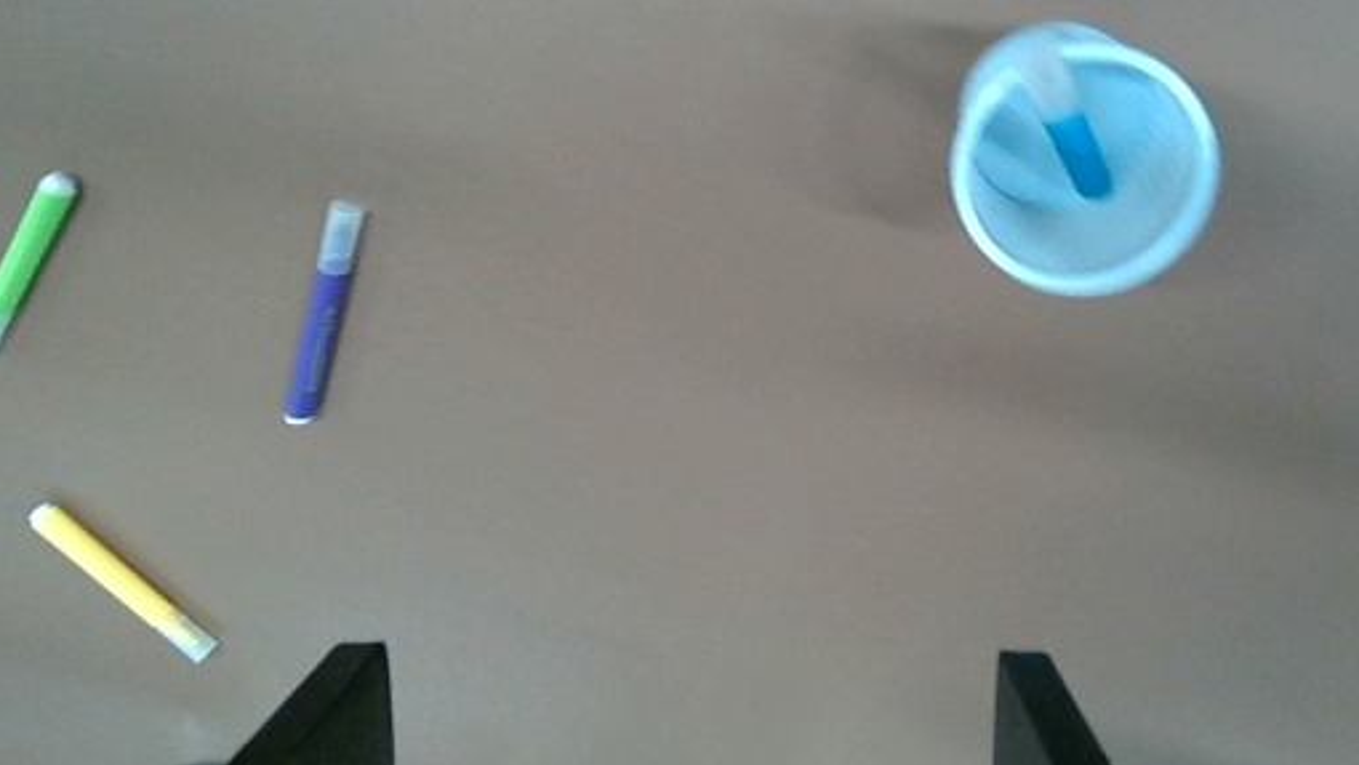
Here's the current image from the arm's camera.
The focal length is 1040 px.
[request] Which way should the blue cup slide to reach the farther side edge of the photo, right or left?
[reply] left
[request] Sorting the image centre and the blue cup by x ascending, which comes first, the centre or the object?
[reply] the centre
